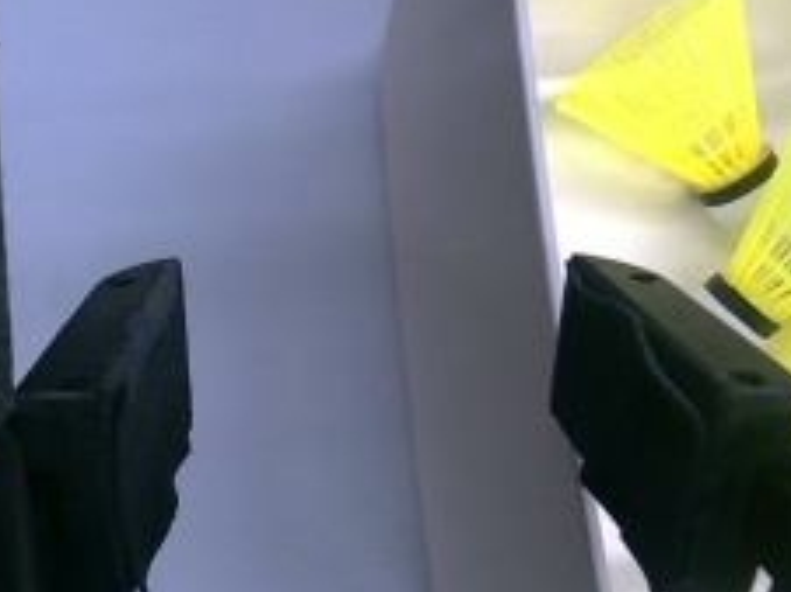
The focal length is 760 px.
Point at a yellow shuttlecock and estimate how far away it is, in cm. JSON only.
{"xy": [663, 92], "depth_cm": 23.8}
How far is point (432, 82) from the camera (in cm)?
18.3
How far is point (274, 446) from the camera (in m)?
0.25
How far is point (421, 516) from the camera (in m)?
0.25
